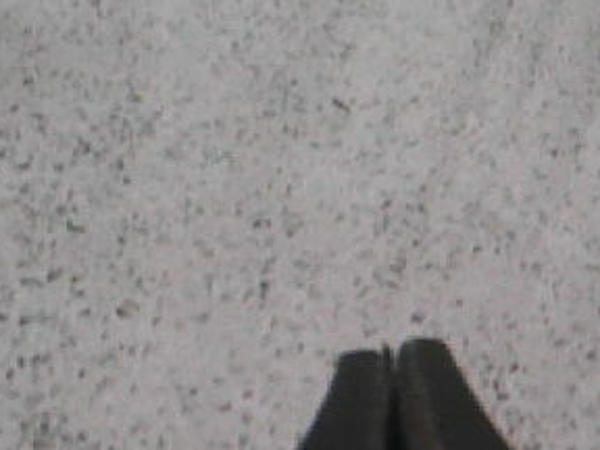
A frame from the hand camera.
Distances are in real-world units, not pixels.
From the spot at column 73, row 134 to the spot at column 471, row 240 it is 92 mm.
The spot at column 392, row 390 and the spot at column 534, row 9 sit about 239 mm from each other.
The range from the camera to the spot at column 576, row 115 is 269 mm.
From where the picture was taken, the spot at column 392, row 390 is about 102 mm away.
The range from the camera to the spot at column 211, row 48 is 271 mm.
The vector from the spot at column 196, row 136 to the spot at column 211, row 48 has a length of 41 mm.
Measured from the camera, the spot at column 534, row 9 is 316 mm away.
